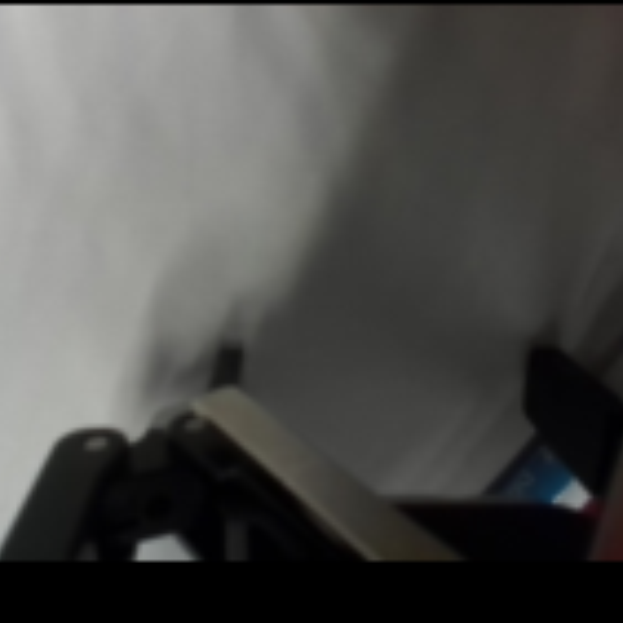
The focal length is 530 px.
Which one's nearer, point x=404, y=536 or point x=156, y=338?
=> point x=404, y=536
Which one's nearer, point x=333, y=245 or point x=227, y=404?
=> point x=227, y=404
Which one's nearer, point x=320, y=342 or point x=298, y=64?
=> point x=298, y=64
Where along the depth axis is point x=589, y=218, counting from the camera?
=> approximately 14.6 centimeters
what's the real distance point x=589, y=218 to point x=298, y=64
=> approximately 8.7 centimeters
